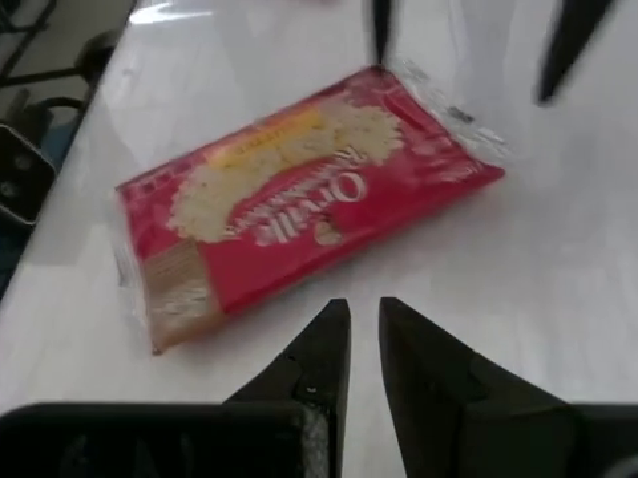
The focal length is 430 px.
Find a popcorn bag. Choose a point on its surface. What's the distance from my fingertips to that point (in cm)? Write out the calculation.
Where the fingertips would meet: at (361, 315), depth ~ 10.9 cm
Popcorn bag: at (259, 207), depth ~ 18.5 cm
Ahead = object depth - fingertip depth = 18.5 - 10.9 = 7.6 cm
Right of the fingertips ~ -3.6 cm
Down from the fingertips ~ -3.3 cm
Total distance = sqrt(ahead**2 + right**2 + down**2) = sqrt(7.6**2 + (-3.6)**2 + (-3.3)**2) = 9.0 cm
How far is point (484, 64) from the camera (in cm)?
22.9
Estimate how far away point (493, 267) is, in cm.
16.9
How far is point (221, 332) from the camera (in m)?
0.177
